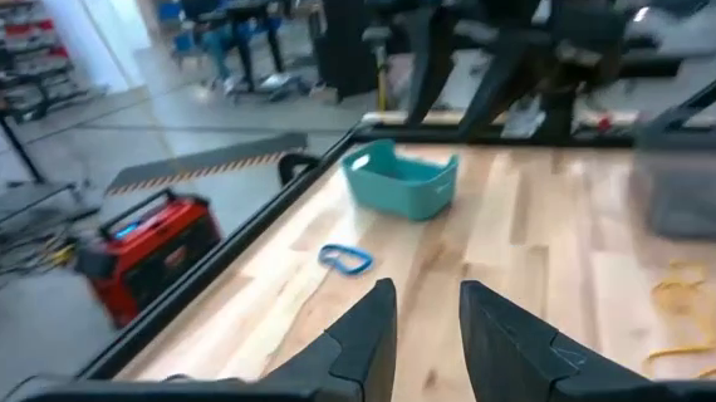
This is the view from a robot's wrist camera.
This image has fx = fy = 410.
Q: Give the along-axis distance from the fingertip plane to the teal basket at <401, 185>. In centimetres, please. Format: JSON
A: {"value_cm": 38.3}
